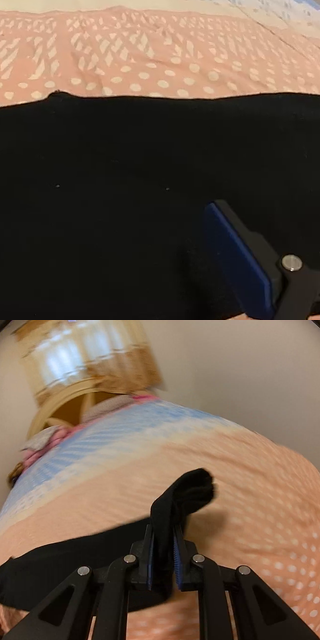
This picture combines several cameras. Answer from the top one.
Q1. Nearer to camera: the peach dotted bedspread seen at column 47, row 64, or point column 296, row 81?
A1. the peach dotted bedspread seen at column 47, row 64

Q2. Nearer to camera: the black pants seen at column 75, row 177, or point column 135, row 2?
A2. the black pants seen at column 75, row 177

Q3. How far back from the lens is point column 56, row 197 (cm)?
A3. roughly 15.8 cm

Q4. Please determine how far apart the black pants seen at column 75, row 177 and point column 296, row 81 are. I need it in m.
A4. roughly 0.267 m

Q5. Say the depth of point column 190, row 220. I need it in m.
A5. roughly 0.167 m

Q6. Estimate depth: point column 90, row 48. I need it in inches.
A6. roughly 10.7 in

